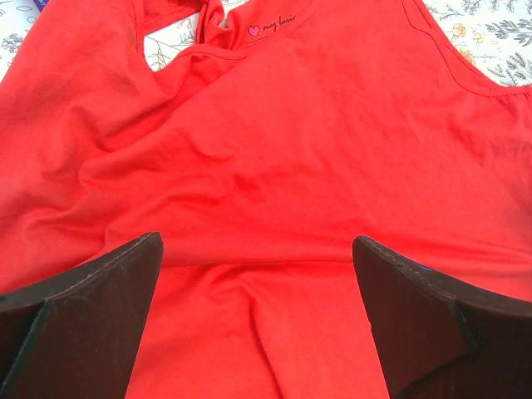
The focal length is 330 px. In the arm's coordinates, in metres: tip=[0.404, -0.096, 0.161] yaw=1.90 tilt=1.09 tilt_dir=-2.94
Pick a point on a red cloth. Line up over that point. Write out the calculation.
Red cloth: pixel (327, 126)
Spot straight below the gripper: (224, 252)
Offset right in the image ≈ 0.097 m
Offset up in the image ≈ 0.121 m
Image right, in the arm's axes = (cos(yaw), sin(yaw)) = (cos(1.90), sin(1.90)) = (-0.323, 0.946)
Image up, in the arm's axes = (-sin(yaw), cos(yaw)) = (-0.946, -0.323)
Move = offset right * image right + offset up * image up = 0.097 * (-0.323, 0.946) + 0.121 * (-0.946, -0.323) = (-0.146, 0.053) m
Goal = tip + move = (0.404, -0.096) + (-0.146, 0.053) = (0.258, -0.043) m
Distance to move = sqrt((-0.146)^2 + 0.053^2) = 0.155 m
Already lined up (within 0.02 m)? 0.155 >= 0.02, so no
